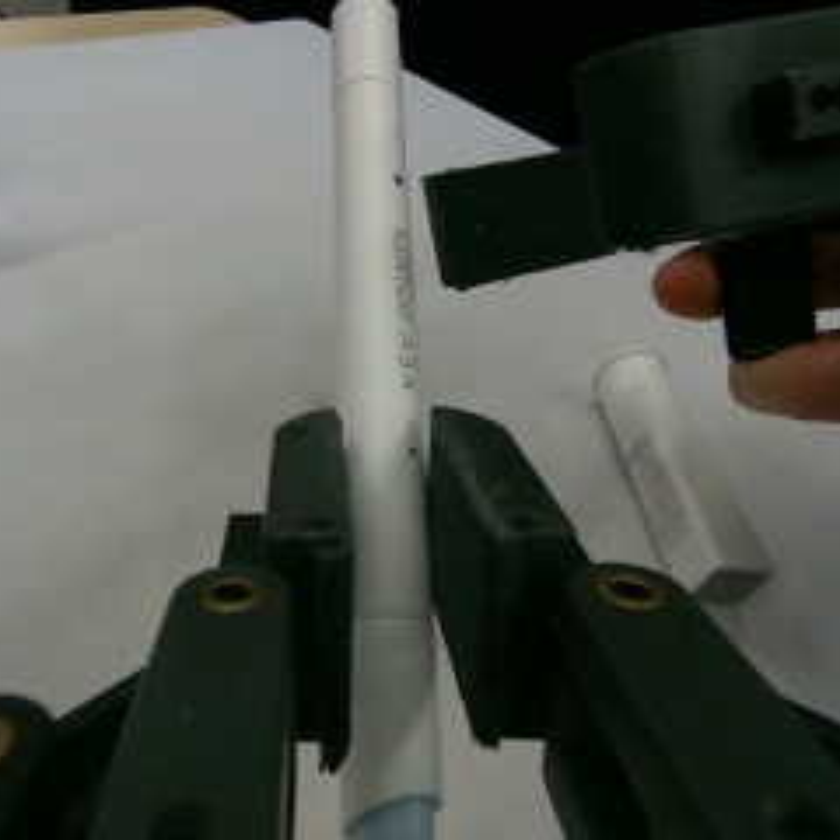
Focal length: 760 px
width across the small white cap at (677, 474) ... 0.9 in
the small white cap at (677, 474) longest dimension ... 3.6 in
